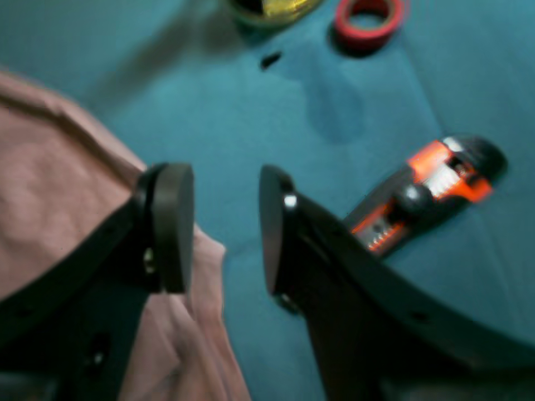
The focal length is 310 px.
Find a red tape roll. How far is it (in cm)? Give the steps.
Pixel: (360, 39)
Endpoints: (334, 25), (399, 25)
Apparent size = 399 - 334 = 65 px
Actual size ≈ 4.6 cm
Depth = focal length * actual size / apparent size = 310 * 4.6 / 65 = 21.9 cm
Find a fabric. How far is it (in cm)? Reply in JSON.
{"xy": [11, 171], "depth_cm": 28.6}
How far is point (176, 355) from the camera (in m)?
0.210
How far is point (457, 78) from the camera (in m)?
0.224
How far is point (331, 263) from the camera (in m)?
0.073
